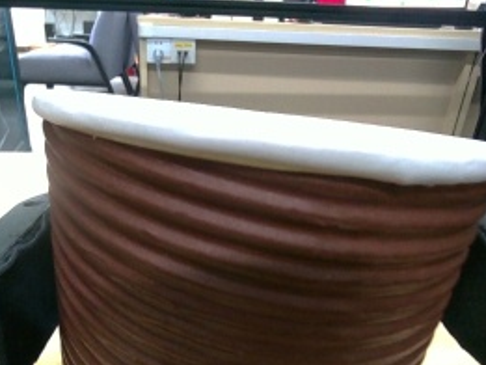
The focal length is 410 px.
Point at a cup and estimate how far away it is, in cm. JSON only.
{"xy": [263, 272], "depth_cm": 5.1}
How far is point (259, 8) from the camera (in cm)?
102.7
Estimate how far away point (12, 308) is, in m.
0.067
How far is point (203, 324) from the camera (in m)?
0.055
